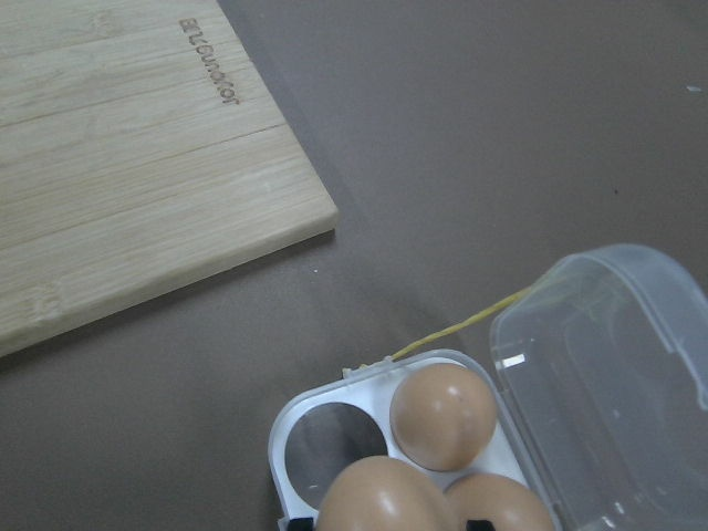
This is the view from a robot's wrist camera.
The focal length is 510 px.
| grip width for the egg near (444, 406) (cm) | 4.3 |
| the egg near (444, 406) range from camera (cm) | 19.7 |
